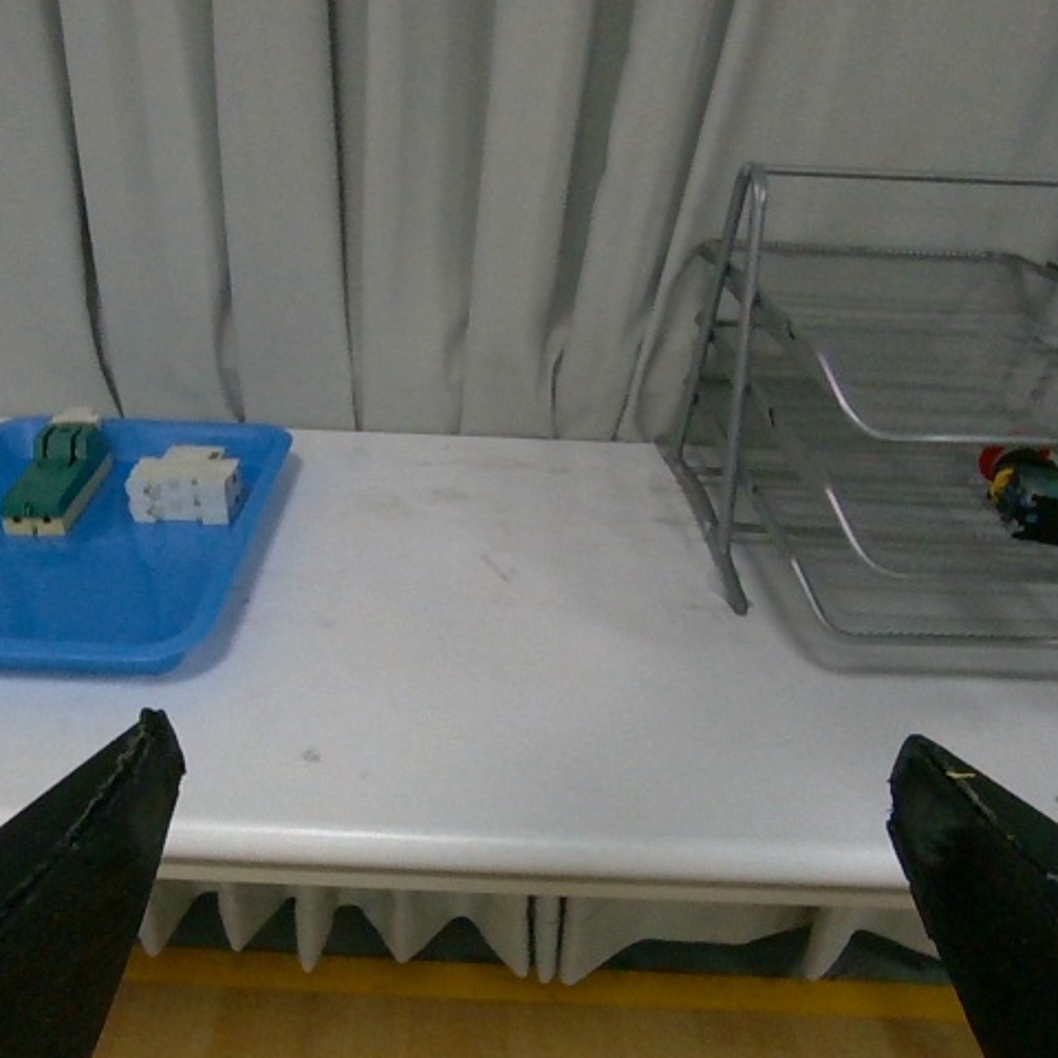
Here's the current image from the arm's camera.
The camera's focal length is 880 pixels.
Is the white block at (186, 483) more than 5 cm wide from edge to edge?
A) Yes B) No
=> A)
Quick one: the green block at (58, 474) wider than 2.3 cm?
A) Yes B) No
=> A)
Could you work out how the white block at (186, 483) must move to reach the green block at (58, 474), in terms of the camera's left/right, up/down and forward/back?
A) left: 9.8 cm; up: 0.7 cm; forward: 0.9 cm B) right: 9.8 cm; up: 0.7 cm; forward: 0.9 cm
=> A)
